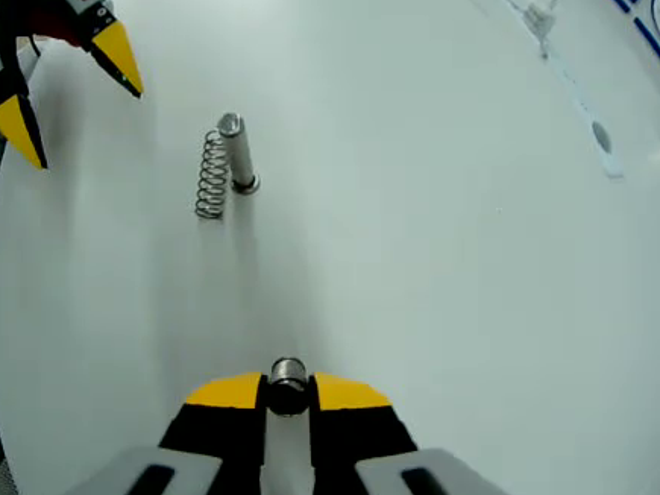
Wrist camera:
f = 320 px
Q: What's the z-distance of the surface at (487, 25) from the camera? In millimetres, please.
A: roughly 262 millimetres
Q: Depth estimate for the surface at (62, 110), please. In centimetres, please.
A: roughly 17.2 centimetres
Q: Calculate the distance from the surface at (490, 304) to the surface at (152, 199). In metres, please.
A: roughly 0.216 metres
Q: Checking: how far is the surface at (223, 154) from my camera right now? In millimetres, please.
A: roughly 176 millimetres
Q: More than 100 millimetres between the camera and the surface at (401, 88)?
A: yep
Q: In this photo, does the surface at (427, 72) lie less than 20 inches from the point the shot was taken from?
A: yep
